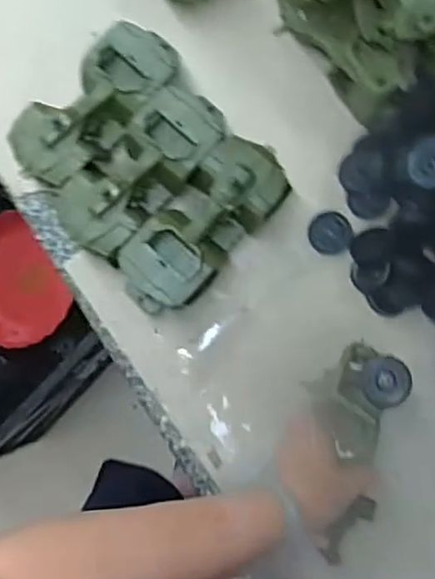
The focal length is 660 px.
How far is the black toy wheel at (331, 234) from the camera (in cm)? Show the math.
Edge pixels: (306, 234), (354, 234)
Physical size ≈ 4.9 cm
Size in pixels = 354 - 306 = 48 px
Distance from the camera = focal length × physical size / size in pixels = 660 × 4.9 / 48 = 67.4 cm
